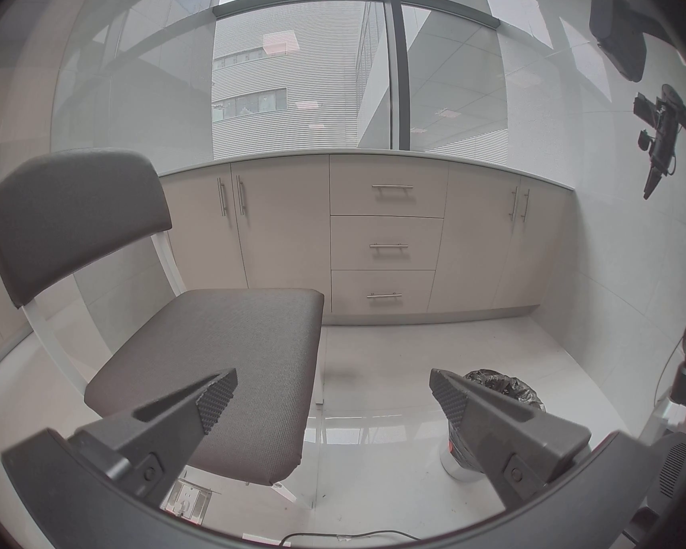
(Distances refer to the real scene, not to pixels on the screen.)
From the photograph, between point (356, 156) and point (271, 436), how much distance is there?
77.0 cm

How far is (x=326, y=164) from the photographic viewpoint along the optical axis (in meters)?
0.674

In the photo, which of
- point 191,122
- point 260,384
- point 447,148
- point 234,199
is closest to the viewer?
point 260,384

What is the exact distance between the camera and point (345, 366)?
2.636ft

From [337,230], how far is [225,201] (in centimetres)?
45.4

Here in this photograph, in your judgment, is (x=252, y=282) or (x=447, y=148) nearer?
(x=252, y=282)

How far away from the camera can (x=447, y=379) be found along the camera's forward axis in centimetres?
8.1

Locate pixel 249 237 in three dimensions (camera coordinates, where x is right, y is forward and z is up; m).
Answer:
(-0.374, 0.775, 0.150)

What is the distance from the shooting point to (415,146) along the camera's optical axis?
107.5cm

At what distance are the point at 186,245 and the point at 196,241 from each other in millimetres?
65

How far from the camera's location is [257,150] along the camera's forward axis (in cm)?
109.7

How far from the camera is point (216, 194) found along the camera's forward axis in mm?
690

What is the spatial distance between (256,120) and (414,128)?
3.098ft

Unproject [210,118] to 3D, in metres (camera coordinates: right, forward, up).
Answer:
(-0.834, 0.968, 1.007)

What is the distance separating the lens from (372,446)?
50.7 centimetres

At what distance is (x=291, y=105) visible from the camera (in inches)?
38.58

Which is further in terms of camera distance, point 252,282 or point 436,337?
point 436,337

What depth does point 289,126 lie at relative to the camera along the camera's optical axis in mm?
1036

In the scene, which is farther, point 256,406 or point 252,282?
point 252,282

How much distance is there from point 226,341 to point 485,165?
1001mm

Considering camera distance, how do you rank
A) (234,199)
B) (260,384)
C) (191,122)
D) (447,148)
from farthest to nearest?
(447,148) > (191,122) > (234,199) > (260,384)

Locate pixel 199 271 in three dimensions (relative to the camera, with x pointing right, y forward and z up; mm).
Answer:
(-664, 830, 14)

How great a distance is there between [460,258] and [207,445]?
3.208 feet
